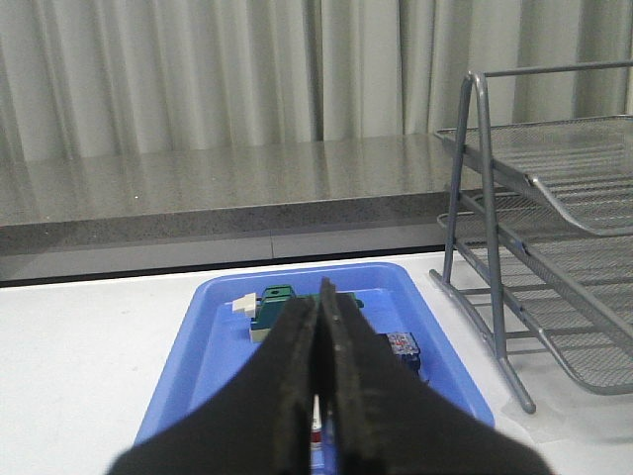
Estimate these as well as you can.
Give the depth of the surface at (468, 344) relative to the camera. 50.2 centimeters
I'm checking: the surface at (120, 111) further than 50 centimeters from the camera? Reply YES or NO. YES
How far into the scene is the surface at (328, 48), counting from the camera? 126.0 centimeters
